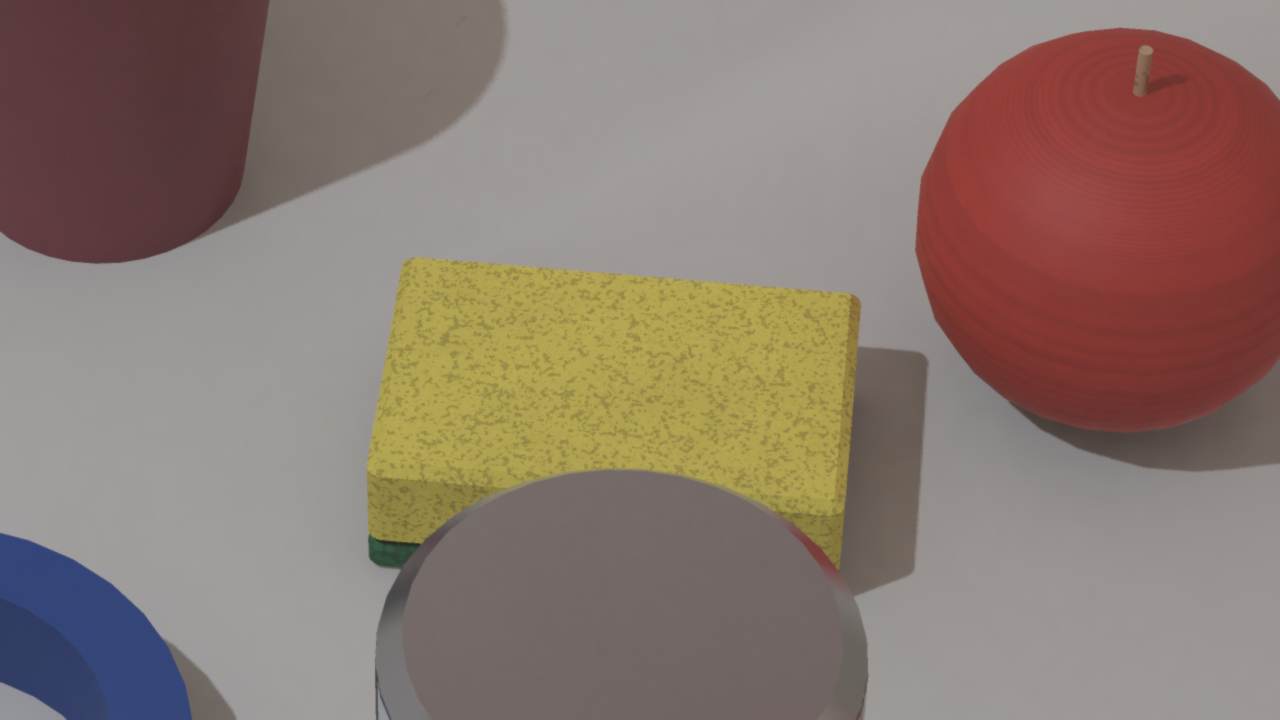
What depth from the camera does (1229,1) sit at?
0.975 m

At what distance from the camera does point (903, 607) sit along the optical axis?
0.859m

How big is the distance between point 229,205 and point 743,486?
5.47 inches

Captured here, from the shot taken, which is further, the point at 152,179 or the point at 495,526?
the point at 152,179

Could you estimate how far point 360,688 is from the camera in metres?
0.842

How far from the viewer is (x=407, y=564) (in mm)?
721

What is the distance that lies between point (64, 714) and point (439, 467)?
79mm

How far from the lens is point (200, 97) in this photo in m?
0.884

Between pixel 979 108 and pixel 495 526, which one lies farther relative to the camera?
pixel 979 108

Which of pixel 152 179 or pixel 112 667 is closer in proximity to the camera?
pixel 112 667

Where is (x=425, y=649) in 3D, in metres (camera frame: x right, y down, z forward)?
(-0.032, 0.043, 0.705)

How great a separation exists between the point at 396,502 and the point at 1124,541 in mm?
135

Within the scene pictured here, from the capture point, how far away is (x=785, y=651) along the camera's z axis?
0.707 metres

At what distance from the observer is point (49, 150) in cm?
88.6

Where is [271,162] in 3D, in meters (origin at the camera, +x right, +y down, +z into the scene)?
(-0.073, -0.039, 0.934)

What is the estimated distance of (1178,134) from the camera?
84.7 centimetres

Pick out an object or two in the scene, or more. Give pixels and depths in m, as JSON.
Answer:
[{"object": "sponge", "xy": [607, 391], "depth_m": 0.857}]

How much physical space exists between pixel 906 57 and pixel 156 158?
0.162m
